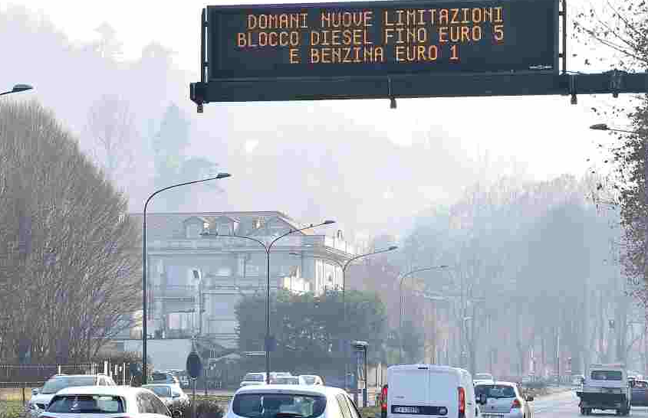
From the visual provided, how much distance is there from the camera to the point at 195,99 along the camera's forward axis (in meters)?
23.1

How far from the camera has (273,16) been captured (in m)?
22.0

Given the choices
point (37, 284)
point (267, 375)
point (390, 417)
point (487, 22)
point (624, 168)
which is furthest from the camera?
point (37, 284)

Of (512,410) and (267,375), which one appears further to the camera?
(267,375)

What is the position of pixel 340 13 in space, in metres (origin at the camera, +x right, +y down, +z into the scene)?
(0.25, -2.87, 21.68)

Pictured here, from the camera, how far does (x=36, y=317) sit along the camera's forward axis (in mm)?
75065

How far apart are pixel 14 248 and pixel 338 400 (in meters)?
54.3

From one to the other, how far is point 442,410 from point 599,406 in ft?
124

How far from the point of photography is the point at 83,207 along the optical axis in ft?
256

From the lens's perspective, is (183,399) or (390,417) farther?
(183,399)

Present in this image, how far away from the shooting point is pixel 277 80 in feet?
72.8

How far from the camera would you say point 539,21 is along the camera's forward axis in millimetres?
21956

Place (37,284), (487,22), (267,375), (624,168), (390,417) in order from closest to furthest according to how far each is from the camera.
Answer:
(487,22)
(390,417)
(624,168)
(267,375)
(37,284)

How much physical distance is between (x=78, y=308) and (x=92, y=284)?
63.9 inches

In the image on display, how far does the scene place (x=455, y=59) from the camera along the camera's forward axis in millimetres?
21792

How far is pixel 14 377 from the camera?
231ft

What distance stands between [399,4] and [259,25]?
84.7 inches

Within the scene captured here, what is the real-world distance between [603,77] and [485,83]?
2506 millimetres

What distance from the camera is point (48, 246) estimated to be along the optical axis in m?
76.0

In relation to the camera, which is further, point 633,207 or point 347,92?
point 633,207

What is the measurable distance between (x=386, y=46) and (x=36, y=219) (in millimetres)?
54319

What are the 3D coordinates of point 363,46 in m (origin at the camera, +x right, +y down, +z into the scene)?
(0.58, -2.39, 21.73)

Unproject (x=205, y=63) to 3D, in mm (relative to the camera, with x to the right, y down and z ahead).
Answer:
(-1832, -2252, 22720)
